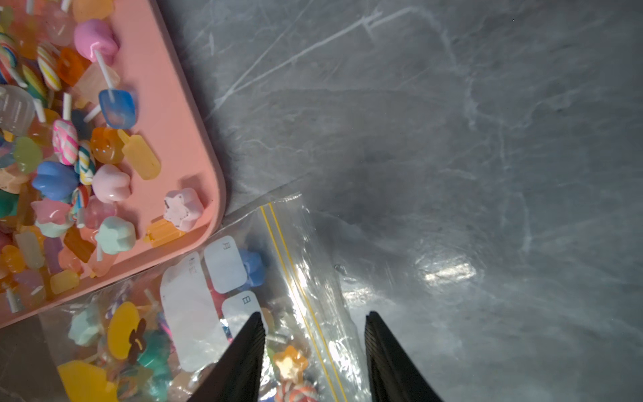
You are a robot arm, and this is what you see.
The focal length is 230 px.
Prompt: my fingertips and the yellow zip lines @ column 294, row 279, less than 0.03 m apart? Yes or no?
Response: No.

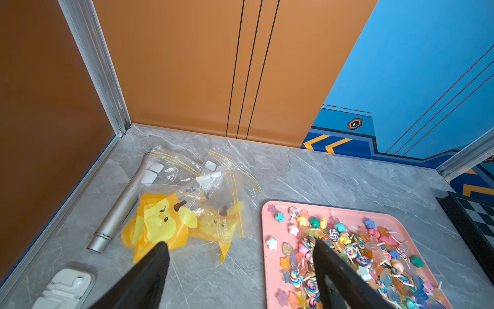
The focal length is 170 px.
Prompt: my fingertips and the pink tray @ column 267, row 241, less than 0.6 m apart? Yes or no?
Response: Yes.

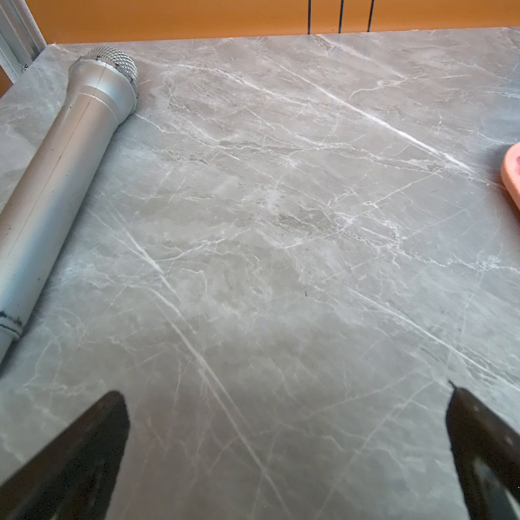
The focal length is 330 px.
Prompt: my fingertips and the silver microphone, less than 0.3 m apart? Yes or no?
Response: Yes.

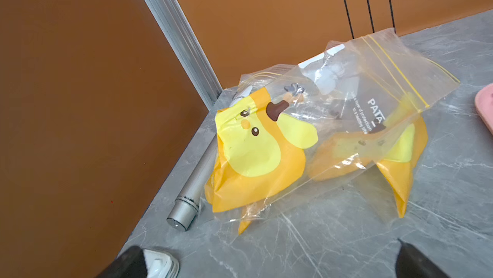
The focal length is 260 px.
Prompt: my fingertips and the silver metal cylinder @ column 190, row 193, less than 0.29 m apart? Yes or no?
Response: Yes.

